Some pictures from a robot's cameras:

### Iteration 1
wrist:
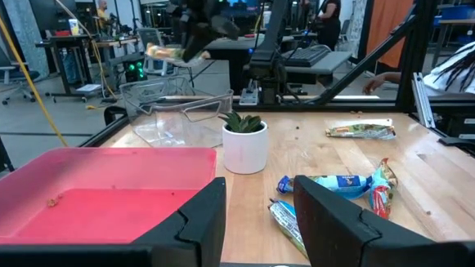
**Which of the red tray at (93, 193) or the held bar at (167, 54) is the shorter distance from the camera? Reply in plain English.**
Comparing the red tray at (93, 193) and the held bar at (167, 54), the smaller distance from the camera belongs to the red tray.

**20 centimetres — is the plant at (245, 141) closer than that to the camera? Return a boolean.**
False


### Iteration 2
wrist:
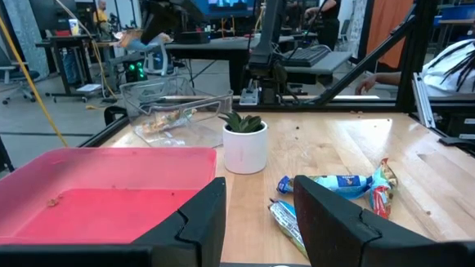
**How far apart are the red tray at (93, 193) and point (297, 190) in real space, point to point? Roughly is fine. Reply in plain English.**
A string stretched from the red tray at (93, 193) to point (297, 190) would measure 39 centimetres.

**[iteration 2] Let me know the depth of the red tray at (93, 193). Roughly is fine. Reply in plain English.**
Along the camera's viewing axis, the red tray at (93, 193) is 40 centimetres out.

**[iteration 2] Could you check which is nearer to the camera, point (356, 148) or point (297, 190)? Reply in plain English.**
Between point (356, 148) and point (297, 190), the one that comes first in depth is point (297, 190).

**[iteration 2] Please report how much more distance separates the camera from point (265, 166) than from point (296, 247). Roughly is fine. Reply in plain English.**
The extra depth of point (265, 166) over point (296, 247) is 17 centimetres.

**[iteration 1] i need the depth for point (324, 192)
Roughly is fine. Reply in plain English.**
Relative to the camera, point (324, 192) sits at a depth of 9 centimetres.

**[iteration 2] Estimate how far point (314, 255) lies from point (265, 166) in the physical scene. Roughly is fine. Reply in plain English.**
Between point (265, 166) and point (314, 255), the distance is 38 centimetres.

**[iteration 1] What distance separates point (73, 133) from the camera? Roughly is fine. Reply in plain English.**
Point (73, 133) lies at roughly 301 centimetres from the camera.

